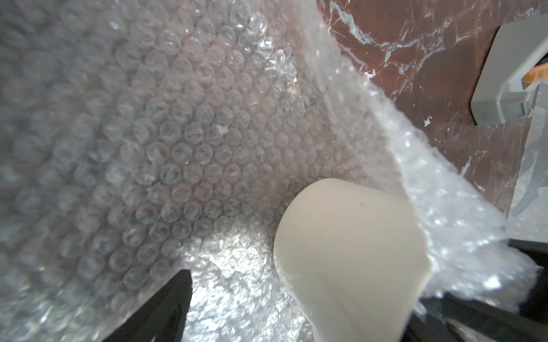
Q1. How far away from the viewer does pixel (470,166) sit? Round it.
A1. 0.28 m

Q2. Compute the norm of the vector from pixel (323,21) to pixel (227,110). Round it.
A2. 0.09 m

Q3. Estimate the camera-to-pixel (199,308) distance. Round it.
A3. 0.11 m

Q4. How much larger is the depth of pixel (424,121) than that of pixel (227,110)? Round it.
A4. 0.09 m

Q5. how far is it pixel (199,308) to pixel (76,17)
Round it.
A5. 0.14 m

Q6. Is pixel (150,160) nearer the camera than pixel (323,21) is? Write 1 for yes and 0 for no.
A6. 1

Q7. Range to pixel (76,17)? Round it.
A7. 0.07 m

